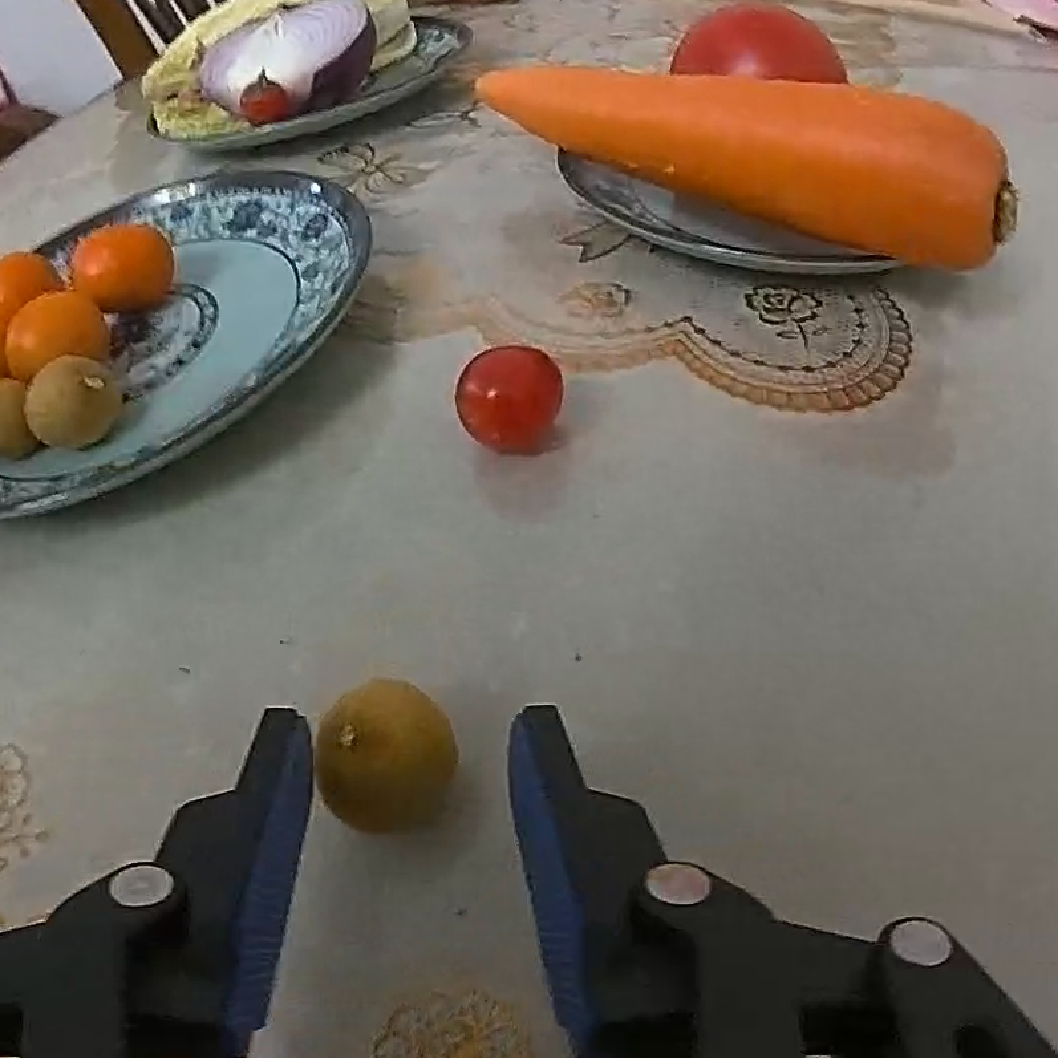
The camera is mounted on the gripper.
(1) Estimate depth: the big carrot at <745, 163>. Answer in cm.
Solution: 18.6 cm
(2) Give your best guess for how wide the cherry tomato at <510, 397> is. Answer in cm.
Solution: 2.4 cm
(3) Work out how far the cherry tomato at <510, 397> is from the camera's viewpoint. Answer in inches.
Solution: 7.0 in
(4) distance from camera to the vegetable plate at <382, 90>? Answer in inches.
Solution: 13.1 in
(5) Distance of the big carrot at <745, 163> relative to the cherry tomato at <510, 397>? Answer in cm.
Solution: 9.3 cm
